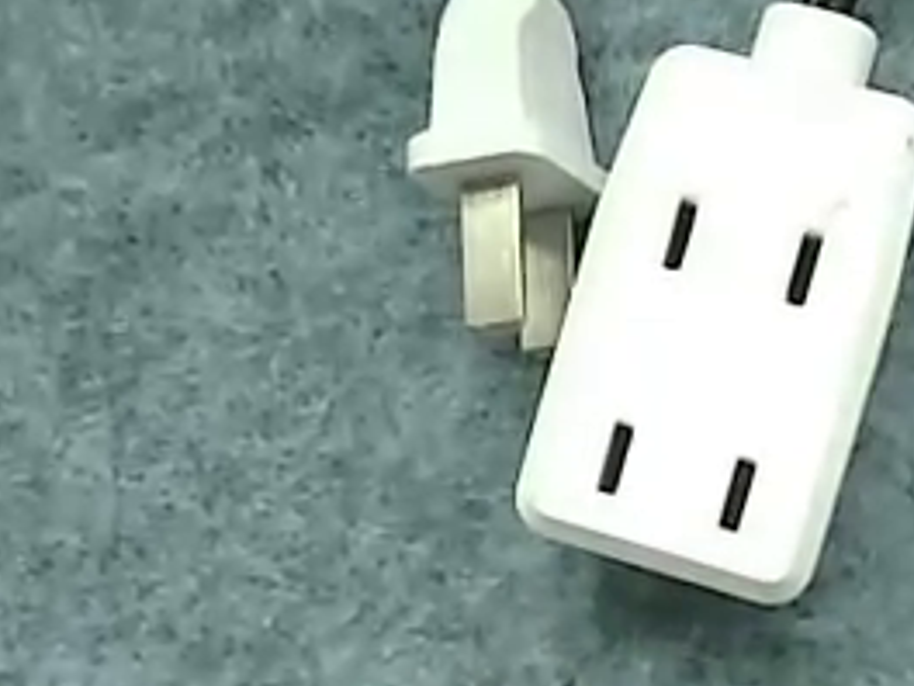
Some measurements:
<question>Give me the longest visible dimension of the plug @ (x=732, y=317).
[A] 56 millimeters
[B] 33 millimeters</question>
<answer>A</answer>
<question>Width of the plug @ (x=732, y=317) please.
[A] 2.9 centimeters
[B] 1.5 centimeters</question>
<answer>A</answer>
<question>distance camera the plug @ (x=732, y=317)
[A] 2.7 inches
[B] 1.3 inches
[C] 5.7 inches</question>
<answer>C</answer>
